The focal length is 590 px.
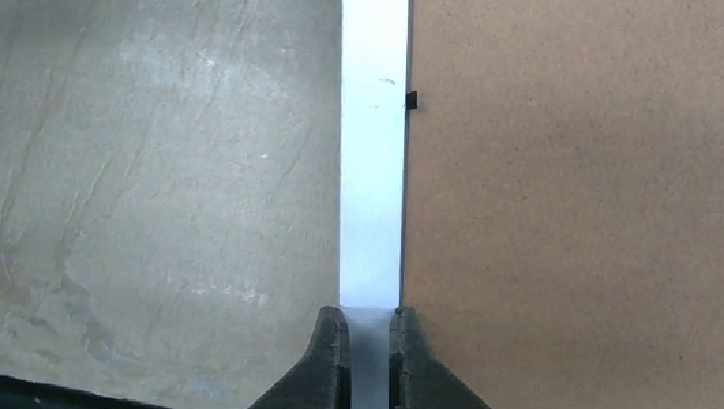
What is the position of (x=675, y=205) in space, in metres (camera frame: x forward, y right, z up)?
(0.170, 0.091, 0.000)

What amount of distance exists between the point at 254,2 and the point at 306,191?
60 mm

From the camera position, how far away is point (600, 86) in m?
0.166

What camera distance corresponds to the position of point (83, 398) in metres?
0.208

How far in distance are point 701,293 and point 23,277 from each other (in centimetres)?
22.0

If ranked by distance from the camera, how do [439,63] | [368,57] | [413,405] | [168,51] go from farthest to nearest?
[168,51] > [439,63] > [368,57] > [413,405]

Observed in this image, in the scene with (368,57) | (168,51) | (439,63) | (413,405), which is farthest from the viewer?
(168,51)

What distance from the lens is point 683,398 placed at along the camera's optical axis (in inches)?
6.96

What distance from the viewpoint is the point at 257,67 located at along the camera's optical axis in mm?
190

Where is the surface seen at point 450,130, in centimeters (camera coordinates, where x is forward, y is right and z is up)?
(16.4, 2.4, 2.0)

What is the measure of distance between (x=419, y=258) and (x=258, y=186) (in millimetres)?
61

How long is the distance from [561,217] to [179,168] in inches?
4.73

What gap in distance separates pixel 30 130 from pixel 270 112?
0.079 m

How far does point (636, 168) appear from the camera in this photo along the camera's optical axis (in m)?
0.168

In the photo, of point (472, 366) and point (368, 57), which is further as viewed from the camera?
point (472, 366)

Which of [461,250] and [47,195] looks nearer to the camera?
[461,250]

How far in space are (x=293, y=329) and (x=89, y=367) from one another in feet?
0.245

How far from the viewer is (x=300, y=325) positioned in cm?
20.0

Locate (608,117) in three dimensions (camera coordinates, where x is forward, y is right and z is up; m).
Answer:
(0.166, 0.069, 0.024)

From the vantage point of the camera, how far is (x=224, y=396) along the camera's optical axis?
0.205m

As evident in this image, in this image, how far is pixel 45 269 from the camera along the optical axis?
0.202 metres

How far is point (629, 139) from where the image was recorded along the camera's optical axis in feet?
0.549

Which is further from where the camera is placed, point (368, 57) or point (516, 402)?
point (516, 402)
